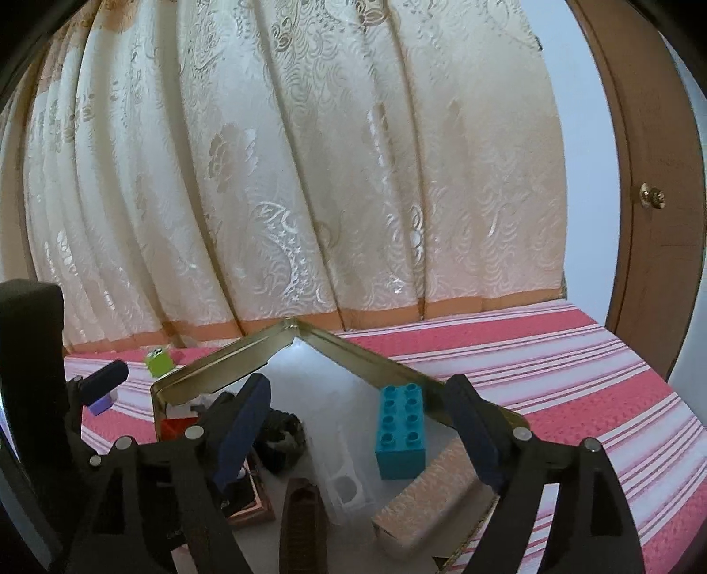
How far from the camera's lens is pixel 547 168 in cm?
27.0

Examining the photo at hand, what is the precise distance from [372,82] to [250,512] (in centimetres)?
41.4

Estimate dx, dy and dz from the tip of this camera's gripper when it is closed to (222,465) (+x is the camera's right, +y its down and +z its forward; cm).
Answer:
(-4.0, 1.1, -6.7)

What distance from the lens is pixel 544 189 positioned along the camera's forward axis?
0.285m

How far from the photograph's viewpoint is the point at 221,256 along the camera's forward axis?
0.348 meters

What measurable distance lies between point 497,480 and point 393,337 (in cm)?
29.8

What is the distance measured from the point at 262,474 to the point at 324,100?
0.393 metres

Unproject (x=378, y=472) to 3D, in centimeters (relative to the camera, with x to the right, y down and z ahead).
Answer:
(1.7, 12.5, 17.3)

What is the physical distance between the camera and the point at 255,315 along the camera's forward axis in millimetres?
380

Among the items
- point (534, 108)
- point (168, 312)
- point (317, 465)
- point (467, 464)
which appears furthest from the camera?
point (168, 312)

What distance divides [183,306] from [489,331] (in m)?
0.459

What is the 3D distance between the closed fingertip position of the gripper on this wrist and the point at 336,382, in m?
0.151

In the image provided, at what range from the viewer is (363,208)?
1.037 feet

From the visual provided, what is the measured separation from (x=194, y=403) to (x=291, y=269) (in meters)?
0.208

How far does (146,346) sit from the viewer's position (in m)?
0.396

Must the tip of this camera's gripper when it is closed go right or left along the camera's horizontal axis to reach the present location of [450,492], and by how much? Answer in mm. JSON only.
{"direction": "right", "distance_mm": 47}

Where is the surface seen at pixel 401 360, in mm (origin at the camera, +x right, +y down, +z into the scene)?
(53, 67, 314)

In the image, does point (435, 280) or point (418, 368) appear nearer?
point (418, 368)

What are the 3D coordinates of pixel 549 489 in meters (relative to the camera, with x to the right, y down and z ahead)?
(0.141, 0.135, 0.124)

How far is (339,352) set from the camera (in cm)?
28.6

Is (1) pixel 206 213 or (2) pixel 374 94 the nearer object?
(2) pixel 374 94

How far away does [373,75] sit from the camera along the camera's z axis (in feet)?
0.765

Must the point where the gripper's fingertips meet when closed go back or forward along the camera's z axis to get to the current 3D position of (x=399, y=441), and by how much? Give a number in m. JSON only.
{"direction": "forward", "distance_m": 0.024}

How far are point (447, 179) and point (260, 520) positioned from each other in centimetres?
36.8

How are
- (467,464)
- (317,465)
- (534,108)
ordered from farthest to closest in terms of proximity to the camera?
(534,108)
(317,465)
(467,464)

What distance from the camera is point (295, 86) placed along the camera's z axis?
270 millimetres

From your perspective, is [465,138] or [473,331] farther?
[473,331]
